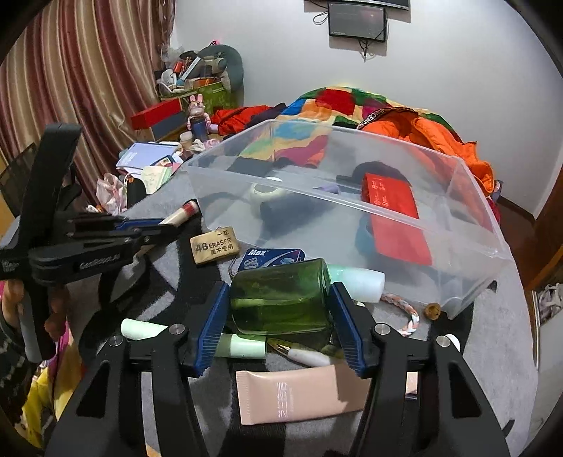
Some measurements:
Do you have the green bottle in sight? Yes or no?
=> Yes
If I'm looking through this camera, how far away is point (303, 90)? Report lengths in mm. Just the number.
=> 1471
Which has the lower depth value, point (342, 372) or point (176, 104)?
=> point (342, 372)
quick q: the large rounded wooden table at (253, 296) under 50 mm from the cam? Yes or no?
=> Not found
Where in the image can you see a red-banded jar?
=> Not in view
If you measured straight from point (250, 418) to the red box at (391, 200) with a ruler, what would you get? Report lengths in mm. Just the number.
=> 212
